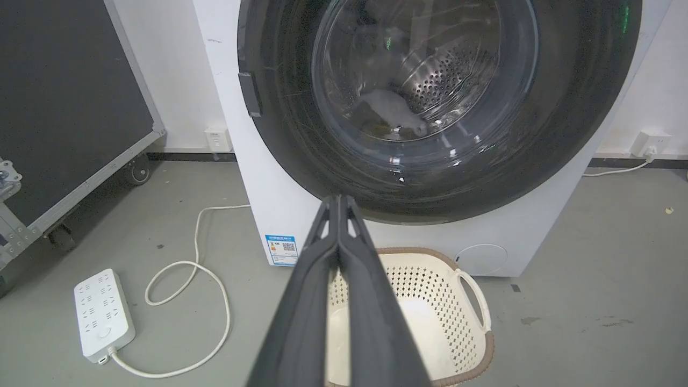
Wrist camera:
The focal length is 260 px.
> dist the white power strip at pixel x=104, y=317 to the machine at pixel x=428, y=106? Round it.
Close to 83 cm.
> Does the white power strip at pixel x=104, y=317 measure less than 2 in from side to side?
no
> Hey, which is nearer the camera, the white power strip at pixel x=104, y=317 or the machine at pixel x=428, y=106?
The machine, it seems.
